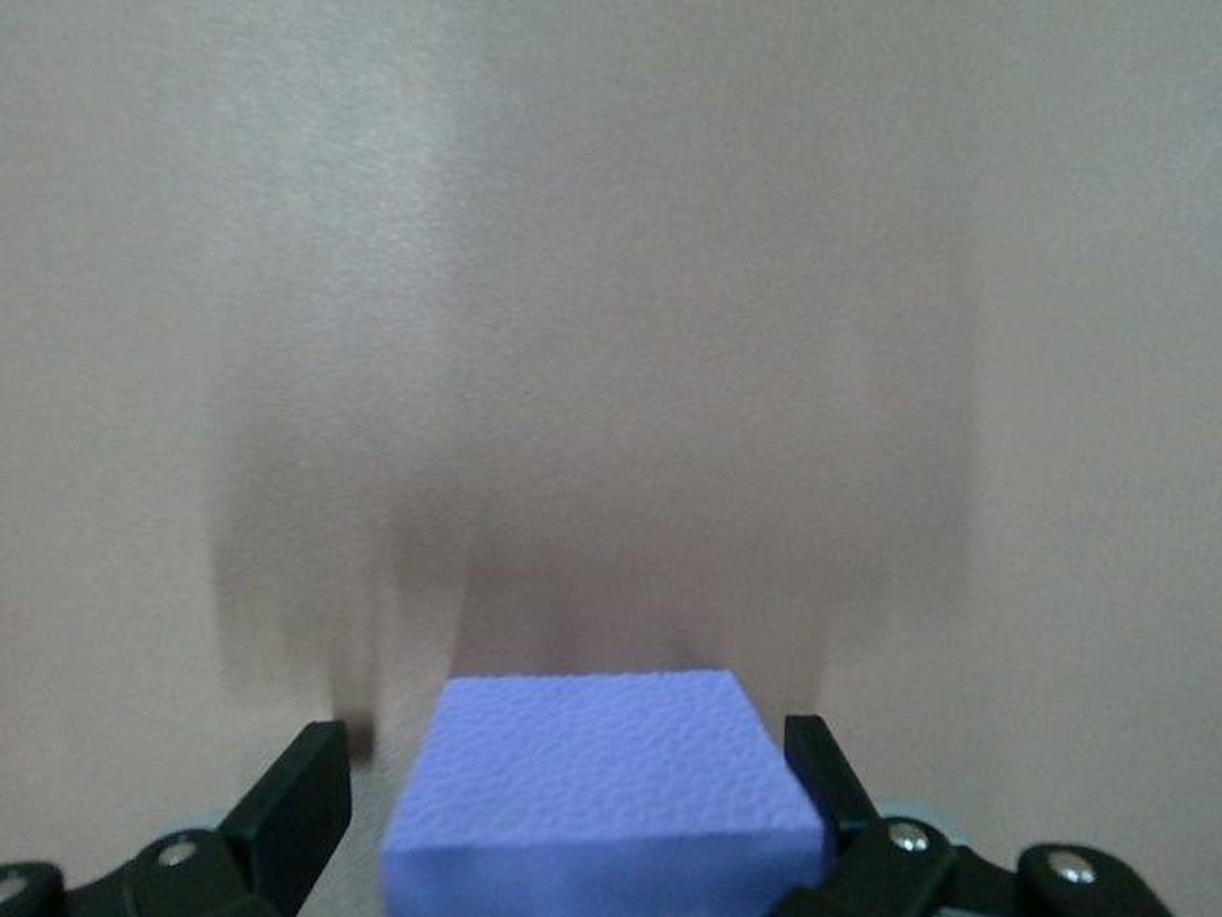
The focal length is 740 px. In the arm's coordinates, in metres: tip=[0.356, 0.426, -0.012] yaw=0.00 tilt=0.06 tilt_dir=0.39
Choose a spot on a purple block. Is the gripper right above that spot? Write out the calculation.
Purple block: pixel (566, 793)
Going straight down, the gripper lands at: (567, 730)
Error right in the picture ≈ 0.000 m
Error up in the picture ≈ 0.016 m (measured parallel to the ground, though from here the point appears below the landing spot)
Picture right, in the arm's axes = (cos(yaw), sin(yaw)) = (cos(0.00), sin(0.00)) = (1.000, 0.000)
Picture up, in the arm's axes = (-sin(yaw), cos(yaw)) = (0.000, 1.000)
Move = error right * picture right + error up * picture up = 0.000 * (1.000, 0.000) + 0.016 * (0.000, 1.000) = (0.000, 0.016) m
Goal = tip + move = (0.356, 0.426) + (0.000, 0.016) = (0.356, 0.442) m
Distance to move = sqrt(0.000^2 + 0.016^2) = 0.016 m
Lined up (within 0.02 m)? 0.016 < 0.02, so yes
